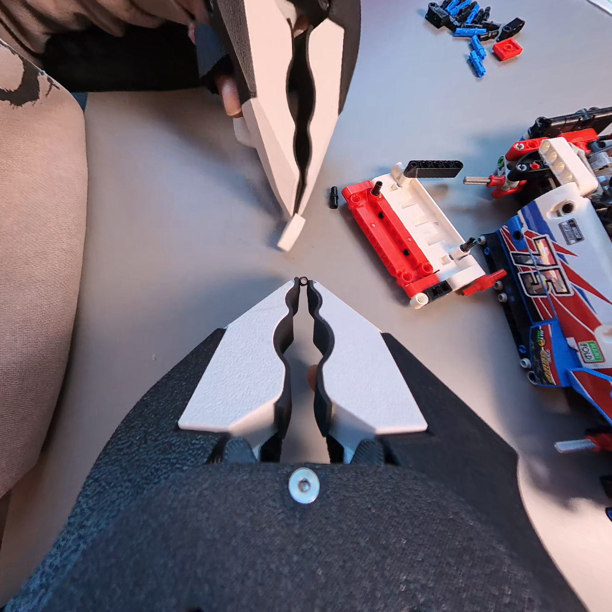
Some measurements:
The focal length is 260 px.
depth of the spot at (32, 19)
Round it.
around 21cm
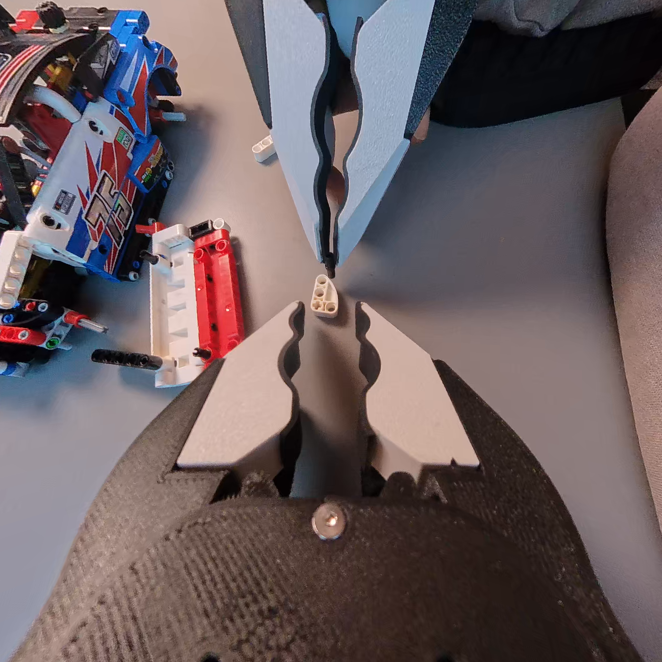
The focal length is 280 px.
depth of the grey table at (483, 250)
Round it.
around 17cm
